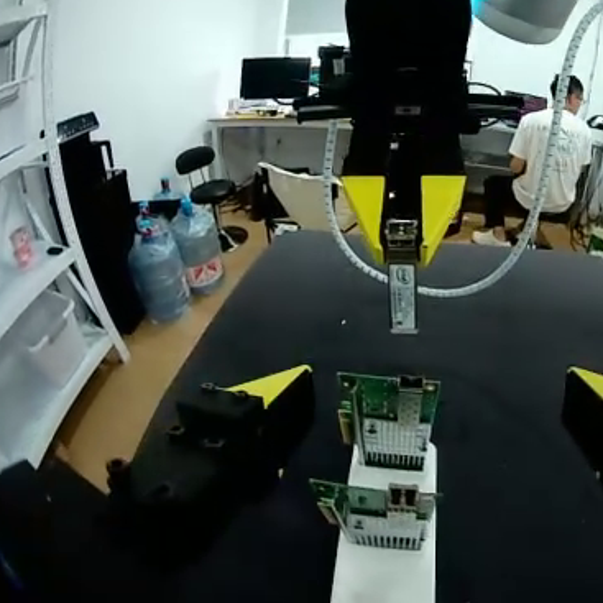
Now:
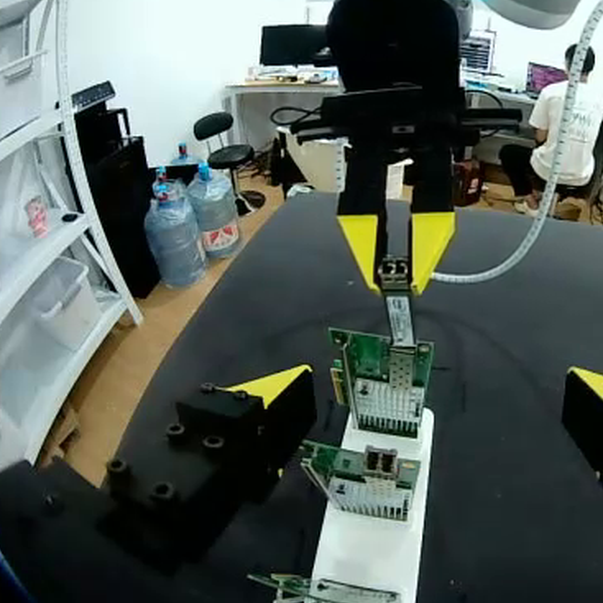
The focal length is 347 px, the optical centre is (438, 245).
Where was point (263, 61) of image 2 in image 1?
[243, 94]
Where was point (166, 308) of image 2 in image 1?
[153, 343]
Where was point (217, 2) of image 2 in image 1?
[199, 33]
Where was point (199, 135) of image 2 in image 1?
[181, 169]
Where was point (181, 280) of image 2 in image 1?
[167, 315]
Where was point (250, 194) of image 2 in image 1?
[232, 230]
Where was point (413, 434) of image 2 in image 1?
[419, 467]
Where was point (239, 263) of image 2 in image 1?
[231, 304]
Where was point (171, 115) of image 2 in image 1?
[152, 153]
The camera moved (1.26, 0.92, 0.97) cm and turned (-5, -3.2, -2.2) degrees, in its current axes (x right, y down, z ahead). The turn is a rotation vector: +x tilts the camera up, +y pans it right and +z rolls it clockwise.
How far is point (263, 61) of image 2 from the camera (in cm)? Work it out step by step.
Match in image 1: (243, 94)
Lens distortion: too large to triangulate
Depth by eye ≈ 233.7 cm
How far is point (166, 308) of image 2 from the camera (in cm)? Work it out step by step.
Match in image 1: (153, 343)
Lens distortion: too large to triangulate
Depth by eye ≈ 123.5 cm
